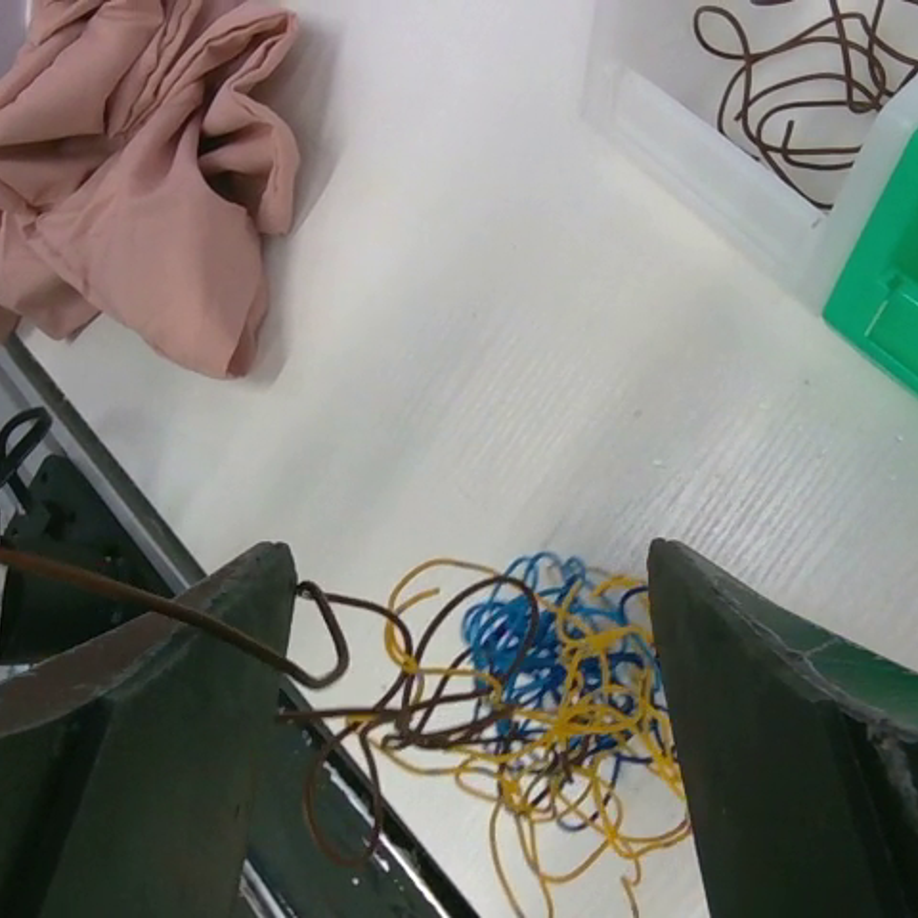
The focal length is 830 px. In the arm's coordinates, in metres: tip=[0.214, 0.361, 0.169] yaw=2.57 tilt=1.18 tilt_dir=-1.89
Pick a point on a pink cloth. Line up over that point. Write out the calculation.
Pink cloth: pixel (125, 161)
Spot straight below the gripper: (708, 600)
Offset right in the image ≈ -0.262 m
Offset up in the image ≈ 0.221 m
Image right, in the arm's axes = (cos(yaw), sin(yaw)) = (cos(2.57), sin(2.57)) = (-0.841, 0.541)
Image up, in the arm's axes = (-sin(yaw), cos(yaw)) = (-0.541, -0.841)
Move = offset right × image right + offset up × image up = -0.262 × (-0.841, 0.541) + 0.221 × (-0.541, -0.841) = (0.101, -0.328) m
Goal = tip + move = (0.214, 0.361) + (0.101, -0.328) = (0.315, 0.033) m
Distance to move = √(0.101² + (-0.328)²) = 0.343 m
Lined up already (within 0.02 m)? 0.343 ≥ 0.02, so no
